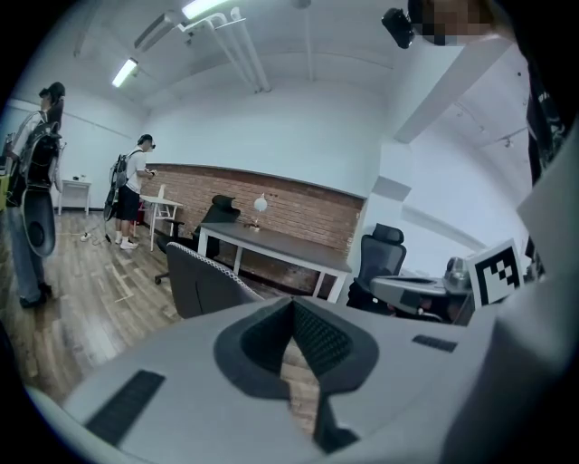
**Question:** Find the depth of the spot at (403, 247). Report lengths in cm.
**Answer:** 114.8 centimetres or so.

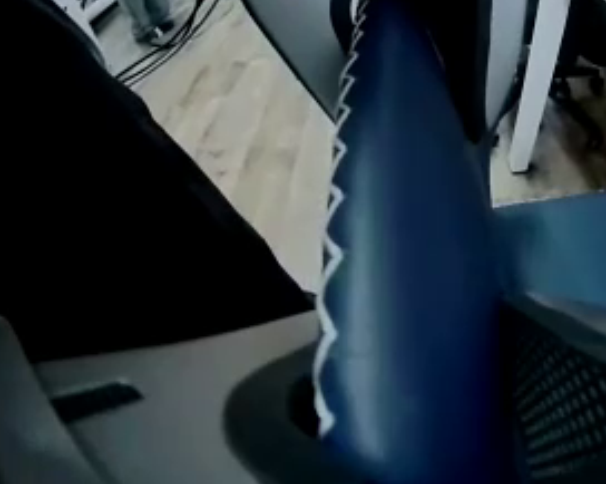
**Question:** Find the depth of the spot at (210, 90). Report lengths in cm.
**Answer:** 150.7 centimetres or so.

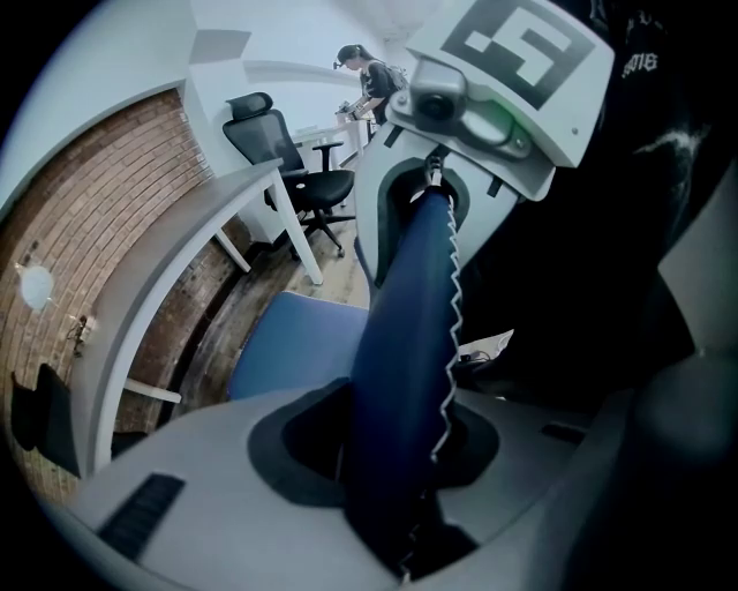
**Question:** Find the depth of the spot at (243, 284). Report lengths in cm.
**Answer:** 116.8 centimetres or so.

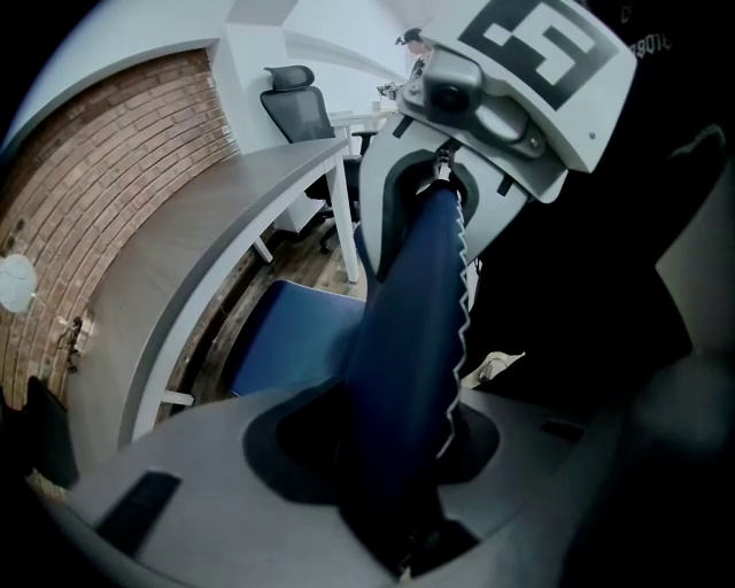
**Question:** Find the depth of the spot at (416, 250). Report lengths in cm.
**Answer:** 10.3 centimetres or so.

